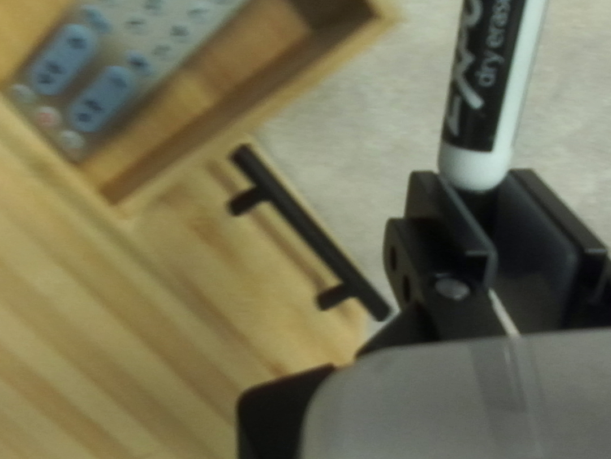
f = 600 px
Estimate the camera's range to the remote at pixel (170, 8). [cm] 23.9
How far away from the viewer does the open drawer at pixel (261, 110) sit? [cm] 22.0
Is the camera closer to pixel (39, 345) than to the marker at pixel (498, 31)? no
